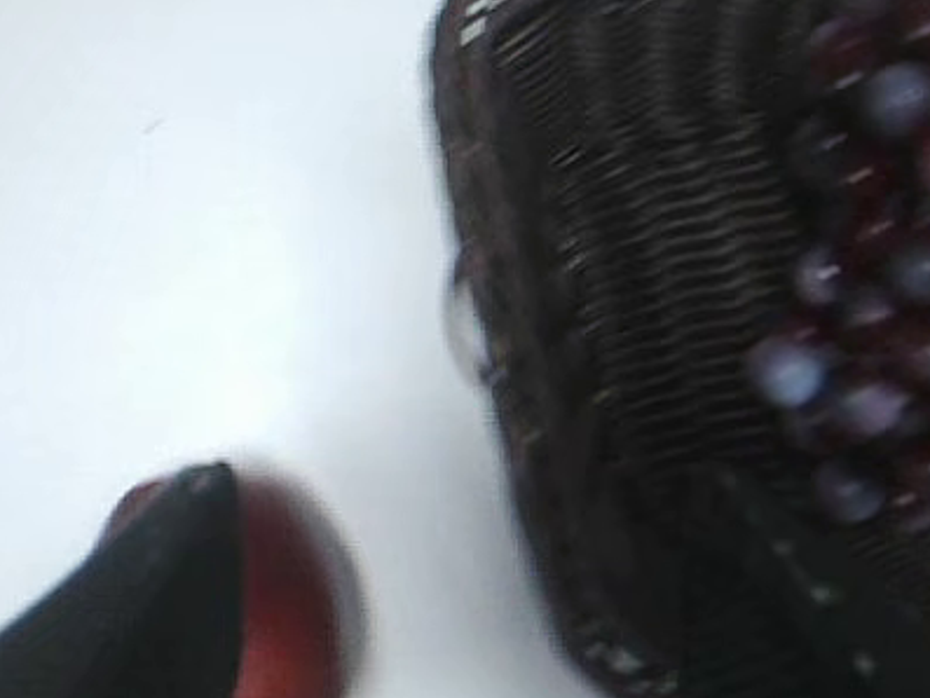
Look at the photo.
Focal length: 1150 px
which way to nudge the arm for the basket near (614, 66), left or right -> right
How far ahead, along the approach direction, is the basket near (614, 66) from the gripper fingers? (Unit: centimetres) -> approx. 24.1 centimetres
